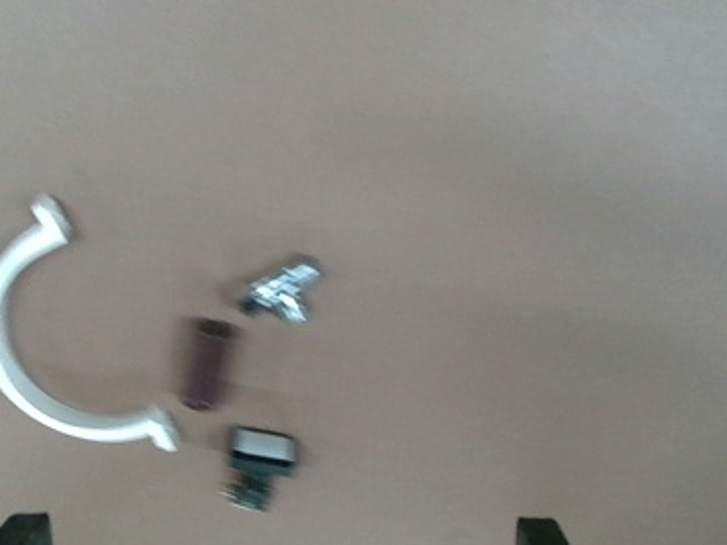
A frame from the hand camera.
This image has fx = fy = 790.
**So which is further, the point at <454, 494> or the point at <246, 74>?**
In terms of distance to the camera, between the point at <454, 494> and the point at <246, 74> the larger belongs to the point at <454, 494>.

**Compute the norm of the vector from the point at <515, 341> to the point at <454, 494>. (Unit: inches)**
As the crow flies, the point at <515, 341> to the point at <454, 494> is 5.4 inches.

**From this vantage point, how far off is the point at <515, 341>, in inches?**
The range from the camera to the point at <515, 341> is 23.8 inches.

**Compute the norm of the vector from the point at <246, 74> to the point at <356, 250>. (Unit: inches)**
The straight-line distance between the point at <246, 74> and the point at <356, 250> is 5.7 inches.

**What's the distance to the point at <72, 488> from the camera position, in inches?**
By my estimate, the point at <72, 488> is 23.7 inches from the camera.

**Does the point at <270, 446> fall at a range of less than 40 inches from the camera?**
yep

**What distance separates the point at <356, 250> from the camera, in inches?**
The point at <356, 250> appears at a camera distance of 22.4 inches.

